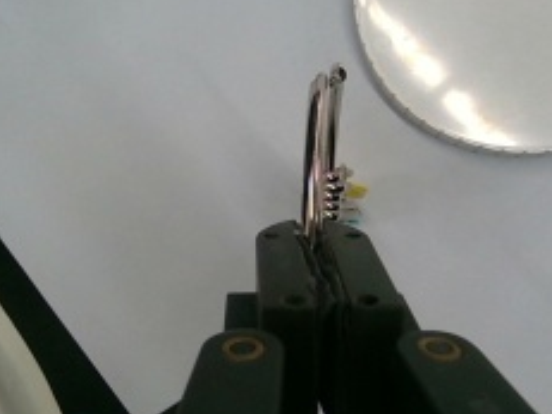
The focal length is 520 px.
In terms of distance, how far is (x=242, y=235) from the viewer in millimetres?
295

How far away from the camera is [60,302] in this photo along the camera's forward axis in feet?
1.049

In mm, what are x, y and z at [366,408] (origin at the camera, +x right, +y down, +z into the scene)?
(14, 32, 81)

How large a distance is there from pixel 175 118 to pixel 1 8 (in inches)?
5.44

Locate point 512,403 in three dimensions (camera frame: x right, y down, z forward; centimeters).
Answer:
(2.8, 2.3, 6.0)

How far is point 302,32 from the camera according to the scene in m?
0.289

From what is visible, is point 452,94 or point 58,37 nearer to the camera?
point 452,94

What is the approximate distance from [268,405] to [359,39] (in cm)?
25.3

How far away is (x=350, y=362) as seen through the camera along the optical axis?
80 mm

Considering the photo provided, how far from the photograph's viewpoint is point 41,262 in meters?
0.322

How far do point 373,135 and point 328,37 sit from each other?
0.059 meters

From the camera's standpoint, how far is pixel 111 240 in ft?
1.025

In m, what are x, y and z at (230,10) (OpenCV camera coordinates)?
(-0.026, -0.110, 0.297)

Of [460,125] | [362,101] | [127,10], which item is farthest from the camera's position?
[127,10]

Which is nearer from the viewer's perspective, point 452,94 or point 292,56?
point 452,94

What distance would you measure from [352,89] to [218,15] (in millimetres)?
88

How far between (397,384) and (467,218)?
0.215 metres

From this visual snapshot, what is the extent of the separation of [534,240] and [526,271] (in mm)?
16

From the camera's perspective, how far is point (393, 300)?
0.081m

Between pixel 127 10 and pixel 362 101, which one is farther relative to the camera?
pixel 127 10

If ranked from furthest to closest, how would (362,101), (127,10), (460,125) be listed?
(127,10)
(362,101)
(460,125)

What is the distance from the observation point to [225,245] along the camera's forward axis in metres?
0.297

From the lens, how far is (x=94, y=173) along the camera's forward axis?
31.4 cm
